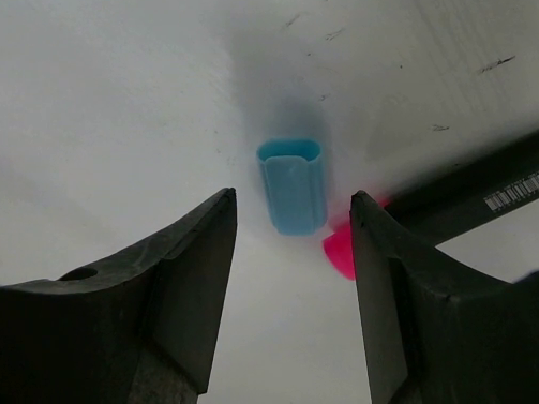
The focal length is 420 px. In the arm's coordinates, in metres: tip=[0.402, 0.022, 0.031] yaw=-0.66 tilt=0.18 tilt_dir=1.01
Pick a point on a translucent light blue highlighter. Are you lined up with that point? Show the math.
Translucent light blue highlighter: pixel (293, 170)
Going straight down, the gripper lands at: (291, 197)
Error right in the picture ≈ 0.000 m
Error up in the picture ≈ 0.013 m
Picture right, in the arm's axes = (cos(yaw), sin(yaw)) = (cos(-0.66), sin(-0.66)) = (0.790, -0.613)
Picture up, in the arm's axes = (-sin(yaw), cos(yaw)) = (0.613, 0.790)
Move = error right * picture right + error up * picture up = 0.000 * (0.790, -0.613) + 0.013 * (0.613, 0.790) = (0.008, 0.010) m
Target = tip + move = (0.402, 0.022) + (0.008, 0.010) = (0.410, 0.032) m
Distance to move = sqrt(0.008^2 + 0.010^2) = 0.013 m
Lined up (within 0.02 m)? 0.013 < 0.02, so yes
